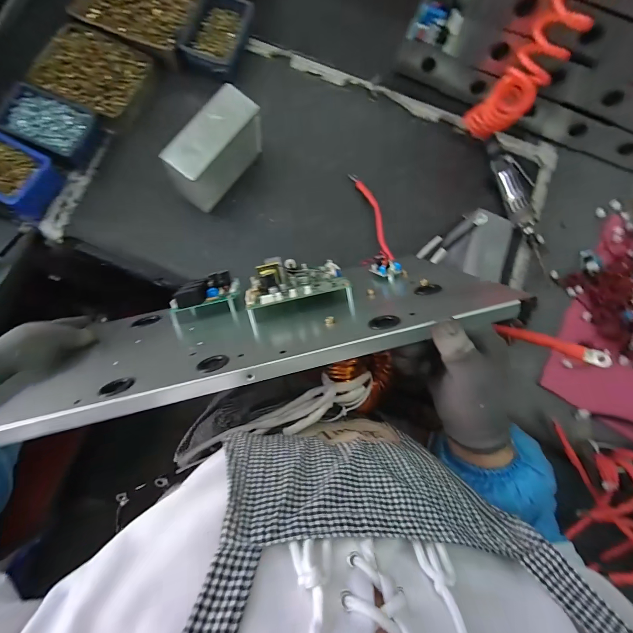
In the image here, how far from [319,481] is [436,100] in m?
0.79

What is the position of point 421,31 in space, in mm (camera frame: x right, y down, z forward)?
(216, -586, 671)

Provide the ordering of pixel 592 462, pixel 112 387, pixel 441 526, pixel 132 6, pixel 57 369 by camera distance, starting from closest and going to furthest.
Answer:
1. pixel 441 526
2. pixel 112 387
3. pixel 57 369
4. pixel 592 462
5. pixel 132 6

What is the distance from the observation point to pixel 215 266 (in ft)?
1.93

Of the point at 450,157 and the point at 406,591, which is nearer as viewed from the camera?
the point at 406,591

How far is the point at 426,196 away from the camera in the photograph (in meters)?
0.63

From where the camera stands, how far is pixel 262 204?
62.0cm

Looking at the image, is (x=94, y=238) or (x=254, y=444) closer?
(x=254, y=444)

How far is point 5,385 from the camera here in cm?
33.2

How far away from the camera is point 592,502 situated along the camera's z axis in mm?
546

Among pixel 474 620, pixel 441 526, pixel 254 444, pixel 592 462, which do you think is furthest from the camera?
pixel 592 462

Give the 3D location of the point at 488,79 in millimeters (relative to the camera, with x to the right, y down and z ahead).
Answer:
(339, -467, 644)

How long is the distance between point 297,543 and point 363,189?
1.906 feet

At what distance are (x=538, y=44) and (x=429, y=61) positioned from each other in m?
0.23

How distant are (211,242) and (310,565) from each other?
0.53m

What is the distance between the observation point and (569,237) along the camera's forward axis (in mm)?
699

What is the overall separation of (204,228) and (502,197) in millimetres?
586

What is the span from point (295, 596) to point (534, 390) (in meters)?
0.59

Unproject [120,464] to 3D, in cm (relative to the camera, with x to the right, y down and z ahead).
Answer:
(-61.4, 46.3, 102.2)

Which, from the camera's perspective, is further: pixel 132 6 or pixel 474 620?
pixel 132 6

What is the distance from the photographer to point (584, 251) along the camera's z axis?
666 millimetres

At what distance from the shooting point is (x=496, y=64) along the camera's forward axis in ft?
1.99

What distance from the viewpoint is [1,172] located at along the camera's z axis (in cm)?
54.3
